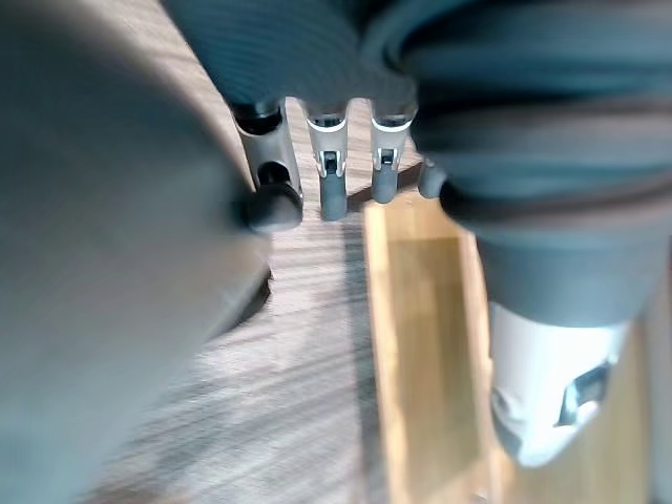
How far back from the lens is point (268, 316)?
466 mm.
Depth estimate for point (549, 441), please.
72 mm.
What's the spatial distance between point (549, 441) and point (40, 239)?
117 mm.
